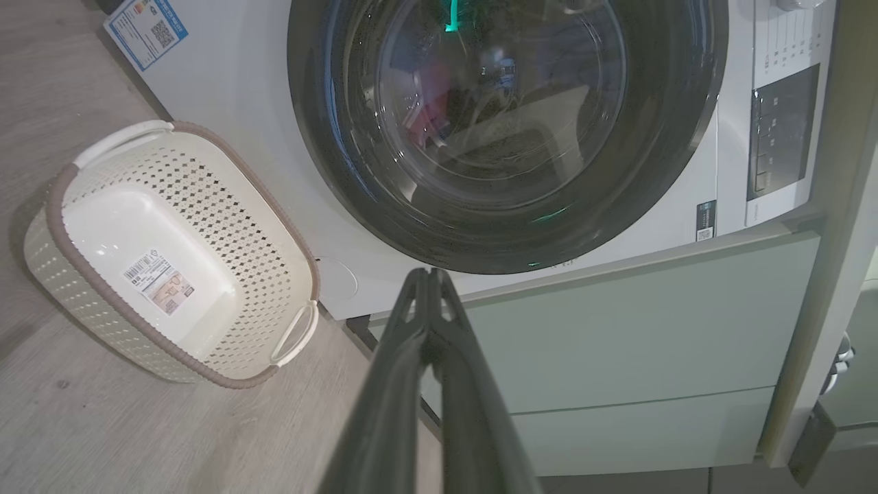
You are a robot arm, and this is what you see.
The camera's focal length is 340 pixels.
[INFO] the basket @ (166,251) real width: 0.305 metres
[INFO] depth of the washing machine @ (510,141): 0.459 metres
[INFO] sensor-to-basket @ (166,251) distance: 0.465 metres
